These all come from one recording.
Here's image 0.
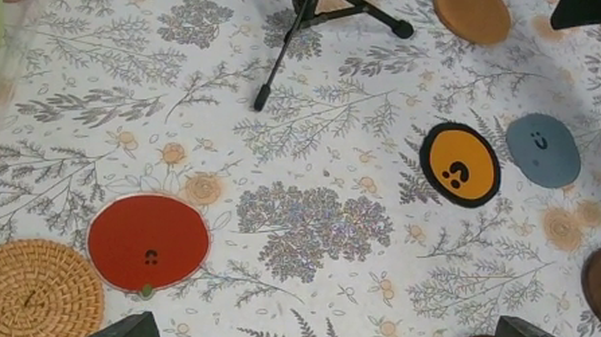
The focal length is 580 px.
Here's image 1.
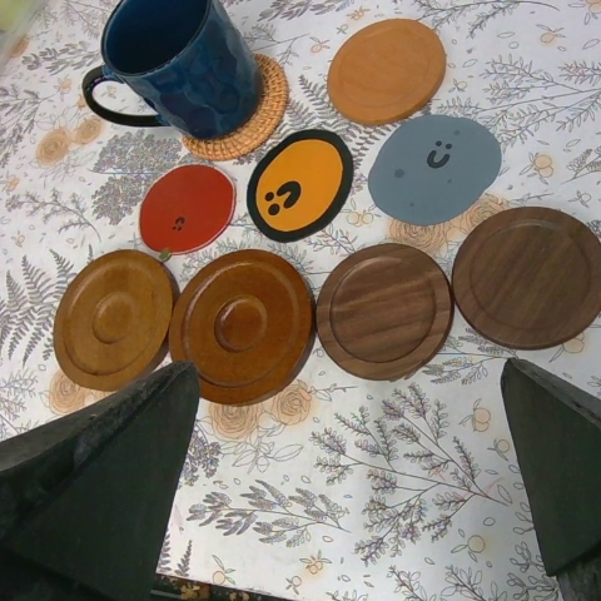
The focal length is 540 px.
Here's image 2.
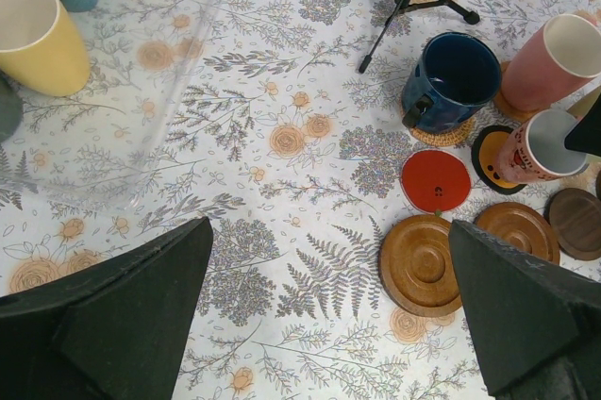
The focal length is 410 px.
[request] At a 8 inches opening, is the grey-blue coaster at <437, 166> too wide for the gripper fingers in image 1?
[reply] No
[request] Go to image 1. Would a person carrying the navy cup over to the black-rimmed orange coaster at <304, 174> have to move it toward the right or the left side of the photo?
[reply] right
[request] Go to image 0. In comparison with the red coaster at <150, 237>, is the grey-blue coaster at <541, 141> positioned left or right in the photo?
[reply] right
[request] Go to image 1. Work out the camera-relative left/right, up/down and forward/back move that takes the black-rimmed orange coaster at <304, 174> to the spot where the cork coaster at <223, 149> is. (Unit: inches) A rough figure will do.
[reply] left by 3 / up by 1 / forward by 1
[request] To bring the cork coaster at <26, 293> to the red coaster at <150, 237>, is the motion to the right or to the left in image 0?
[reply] right
